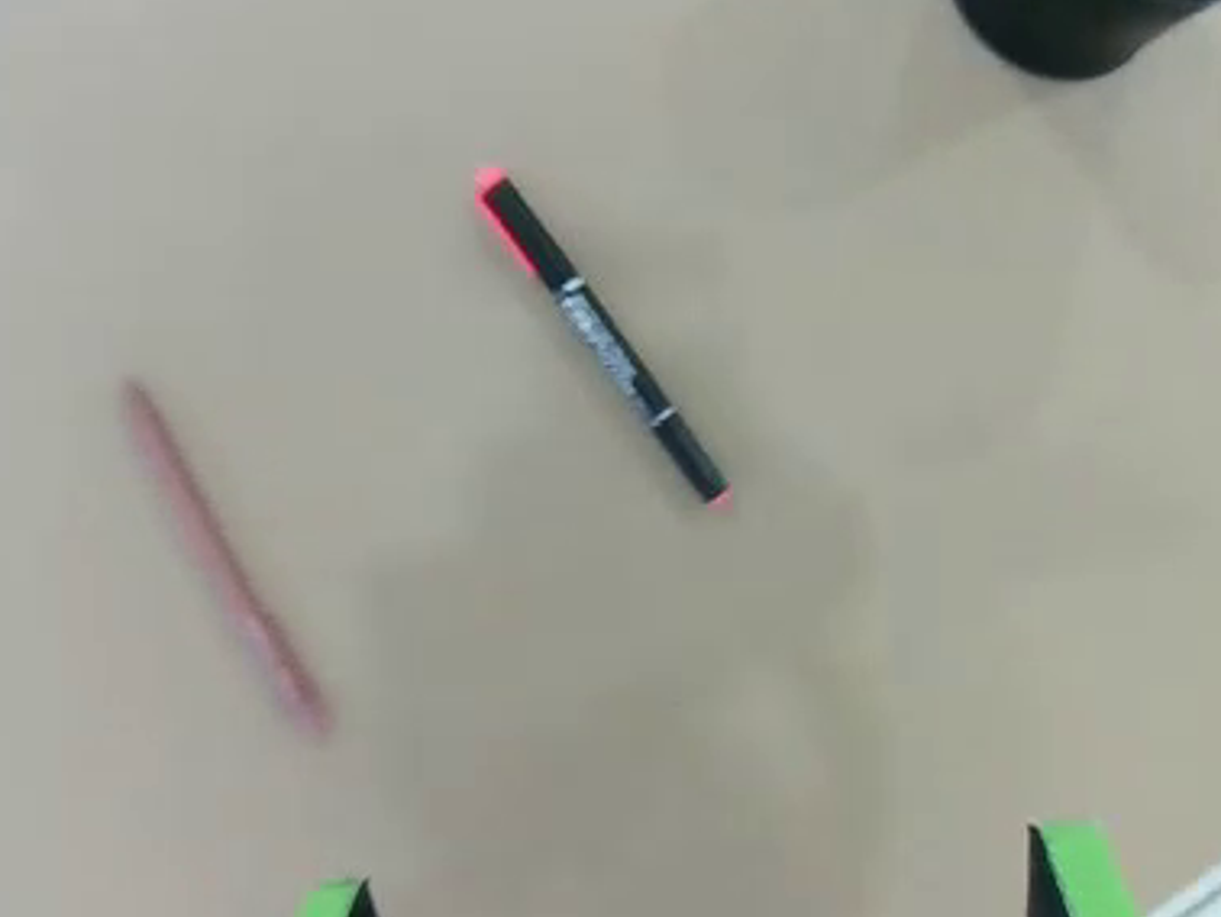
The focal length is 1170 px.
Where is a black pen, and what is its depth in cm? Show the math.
Pixel: (505, 208)
Opposite edges: (479, 172), (727, 503)
Span in the image = √((727 - 479)² + (503 - 172)²) = 414 px
Actual span ≈ 13.9 cm
Distance from the camera = focal length · actual span / span in the image = 1170 · 13.9 / 414 = 39.3 cm
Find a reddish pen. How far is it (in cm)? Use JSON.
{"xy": [188, 505], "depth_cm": 38.4}
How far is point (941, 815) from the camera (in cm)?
41.5
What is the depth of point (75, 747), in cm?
39.6
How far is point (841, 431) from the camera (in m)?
0.40
